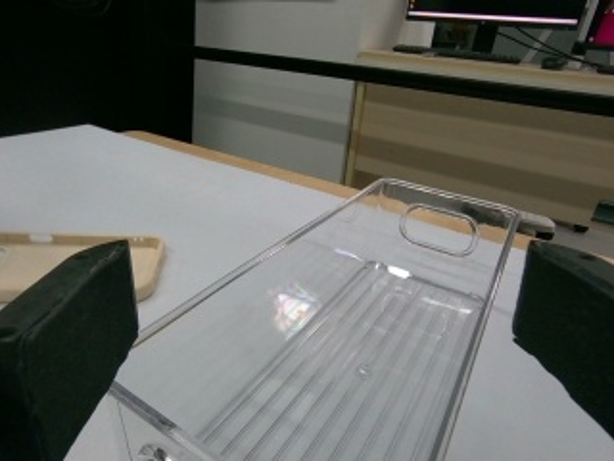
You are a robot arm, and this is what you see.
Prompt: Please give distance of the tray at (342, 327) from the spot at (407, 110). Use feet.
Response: 4.3 feet

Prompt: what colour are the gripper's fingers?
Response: they're a very dark, nearly black colour.

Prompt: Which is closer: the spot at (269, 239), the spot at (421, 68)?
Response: the spot at (269, 239)

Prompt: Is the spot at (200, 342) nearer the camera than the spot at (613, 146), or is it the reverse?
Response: the spot at (200, 342)

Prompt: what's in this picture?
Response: an empty clear plastic bin sits on a white tabletop between two gripper fingers, with a beige case-like object to the left and computer screens in the background.

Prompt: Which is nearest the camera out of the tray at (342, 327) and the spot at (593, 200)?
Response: the tray at (342, 327)

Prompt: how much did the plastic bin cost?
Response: can't tell from the photo

